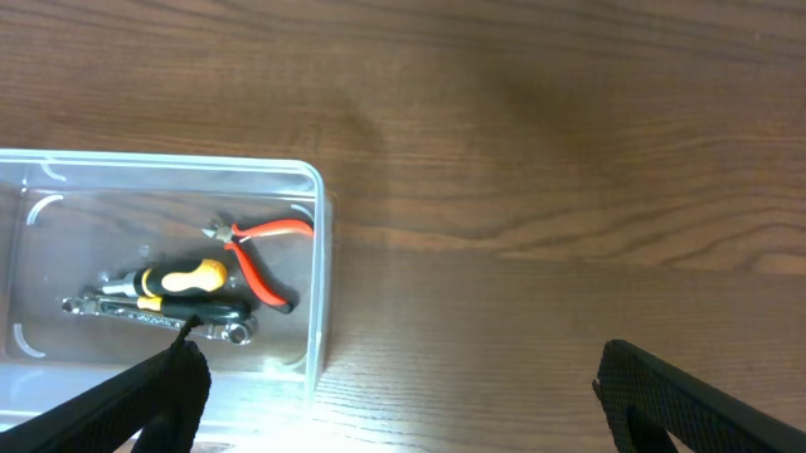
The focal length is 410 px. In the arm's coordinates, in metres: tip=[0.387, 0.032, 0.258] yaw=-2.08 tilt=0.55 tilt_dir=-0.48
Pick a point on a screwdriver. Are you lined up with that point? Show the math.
Screwdriver: at (189, 277)
Where the gripper would land: (406, 301)
Error right in the picture ≈ -0.182 m
Error up in the picture ≈ 0.020 m
Picture right, in the arm's axes = (cos(yaw), sin(yaw)) = (cos(-2.08), sin(-2.08)) = (-0.487, -0.873)
Picture up, in the arm's axes = (-sin(yaw), cos(yaw)) = (0.873, -0.487)
Move = error right × picture right + error up × picture up = -0.182 × (-0.487, -0.873) + 0.020 × (0.873, -0.487) = (0.106, 0.149) m
New position = tip + move = (0.387, 0.032) + (0.106, 0.149) = (0.493, 0.181) m
Length of the move = √(0.106² + 0.149²) = 0.183 m
Lined up (within 0.02 m)? 0.183 ≥ 0.02, so no
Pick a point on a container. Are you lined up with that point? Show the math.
Container: at (107, 213)
Where the gripper would land: (406, 301)
Error right in the picture ≈ -0.276 m
Error up in the picture ≈ 0.077 m
Picture right, in the arm's axes = (cos(yaw), sin(yaw)) = (cos(-2.08), sin(-2.08)) = (-0.487, -0.873)
Picture up, in the arm's axes = (-sin(yaw), cos(yaw)) = (0.873, -0.487)
Move = error right × picture right + error up × picture up = -0.276 × (-0.487, -0.873) + 0.077 × (0.873, -0.487) = (0.202, 0.203) m
New position = tip + move = (0.387, 0.032) + (0.202, 0.203) = (0.589, 0.235) m
Length of the move = √(0.202² + 0.203²) = 0.286 m
Lined up (within 0.02 m)? 0.286 ≥ 0.02, so no
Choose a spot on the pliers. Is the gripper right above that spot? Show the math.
Pliers: at (222, 232)
Where the gripper would land: (406, 301)
Error right in the picture ≈ -0.167 m
Error up in the picture ≈ 0.060 m
Picture right, in the arm's axes = (cos(yaw), sin(yaw)) = (cos(-2.08), sin(-2.08)) = (-0.487, -0.873)
Picture up, in the arm's axes = (-sin(yaw), cos(yaw)) = (0.873, -0.487)
Move = error right × picture right + error up × picture up = -0.167 × (-0.487, -0.873) + 0.060 × (0.873, -0.487) = (0.134, 0.117) m
New position = tip + move = (0.387, 0.032) + (0.134, 0.117) = (0.521, 0.149) m
Length of the move = √(0.134² + 0.117²) = 0.178 m
Lined up (within 0.02 m)? 0.178 ≥ 0.02, so no
